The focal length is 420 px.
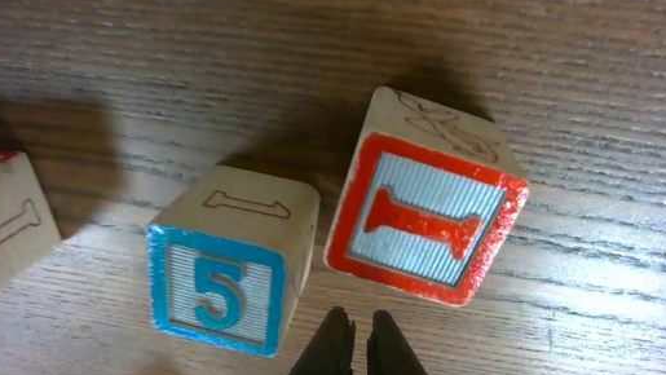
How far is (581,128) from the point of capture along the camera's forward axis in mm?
90

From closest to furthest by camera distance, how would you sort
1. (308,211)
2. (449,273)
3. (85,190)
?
(449,273) < (308,211) < (85,190)

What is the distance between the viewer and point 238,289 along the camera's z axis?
88mm

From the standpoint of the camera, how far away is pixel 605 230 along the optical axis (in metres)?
0.10

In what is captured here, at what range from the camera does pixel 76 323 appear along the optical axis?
5.91 inches

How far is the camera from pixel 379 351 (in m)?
0.07

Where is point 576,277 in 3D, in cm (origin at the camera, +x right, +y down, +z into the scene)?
(6.4, 2.4, 10.7)

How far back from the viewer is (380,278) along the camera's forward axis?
0.08m

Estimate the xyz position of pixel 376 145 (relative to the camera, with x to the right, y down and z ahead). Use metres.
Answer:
(0.007, -0.007, 0.069)

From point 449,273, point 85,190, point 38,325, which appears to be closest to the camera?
point 449,273

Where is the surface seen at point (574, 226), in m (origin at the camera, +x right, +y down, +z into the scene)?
(0.060, 0.010, 0.101)

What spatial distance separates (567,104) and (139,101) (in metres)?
0.10

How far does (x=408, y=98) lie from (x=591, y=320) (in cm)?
8.1

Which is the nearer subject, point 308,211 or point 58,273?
point 308,211

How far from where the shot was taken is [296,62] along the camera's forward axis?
96 millimetres

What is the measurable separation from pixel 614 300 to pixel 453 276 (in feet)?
0.20

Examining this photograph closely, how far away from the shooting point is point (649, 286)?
0.10m

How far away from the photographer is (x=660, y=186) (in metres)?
0.09

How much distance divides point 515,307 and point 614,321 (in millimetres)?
27

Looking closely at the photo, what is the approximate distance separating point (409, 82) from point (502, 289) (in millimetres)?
62

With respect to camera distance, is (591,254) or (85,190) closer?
(591,254)

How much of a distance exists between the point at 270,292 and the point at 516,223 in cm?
6.2

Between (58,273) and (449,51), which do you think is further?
(58,273)
